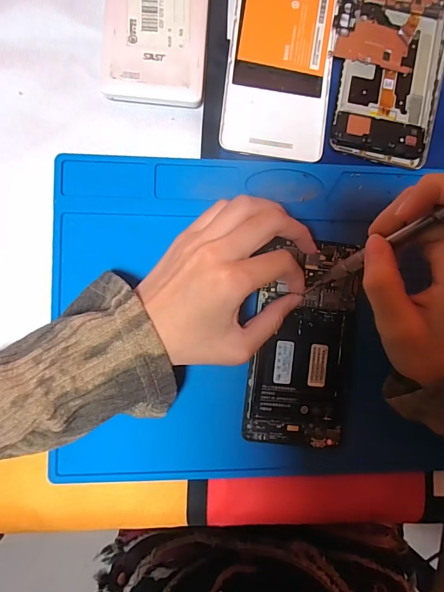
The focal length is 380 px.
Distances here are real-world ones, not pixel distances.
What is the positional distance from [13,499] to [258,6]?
1.282ft

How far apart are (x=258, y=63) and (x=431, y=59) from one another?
131 millimetres

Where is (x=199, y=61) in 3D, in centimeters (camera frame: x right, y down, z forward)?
(-1.5, -16.5, 26.7)

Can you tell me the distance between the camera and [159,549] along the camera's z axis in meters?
0.41

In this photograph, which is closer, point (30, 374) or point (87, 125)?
point (30, 374)

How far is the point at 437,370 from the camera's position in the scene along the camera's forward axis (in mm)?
202

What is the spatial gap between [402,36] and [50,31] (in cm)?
25.4

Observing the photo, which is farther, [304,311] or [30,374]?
[304,311]

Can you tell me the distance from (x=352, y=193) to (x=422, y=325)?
0.424 feet

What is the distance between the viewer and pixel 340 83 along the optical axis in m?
0.27

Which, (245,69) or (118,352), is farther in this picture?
(245,69)

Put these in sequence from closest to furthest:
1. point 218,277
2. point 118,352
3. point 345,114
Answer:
point 218,277 → point 118,352 → point 345,114

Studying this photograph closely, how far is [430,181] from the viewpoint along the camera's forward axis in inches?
6.47

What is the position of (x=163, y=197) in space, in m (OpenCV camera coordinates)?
(-0.041, -0.072, 0.278)

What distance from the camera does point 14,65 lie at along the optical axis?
27.6cm

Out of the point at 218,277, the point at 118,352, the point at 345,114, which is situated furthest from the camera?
the point at 345,114

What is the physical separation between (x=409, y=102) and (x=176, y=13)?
0.590 feet

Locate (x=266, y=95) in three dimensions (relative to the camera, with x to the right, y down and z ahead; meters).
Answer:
(0.034, -0.149, 0.278)

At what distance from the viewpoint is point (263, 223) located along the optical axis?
219mm

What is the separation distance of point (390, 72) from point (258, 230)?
0.17 metres

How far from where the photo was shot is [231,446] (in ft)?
0.90

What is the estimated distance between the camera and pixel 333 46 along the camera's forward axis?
273mm

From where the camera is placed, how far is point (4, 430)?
22.5 cm
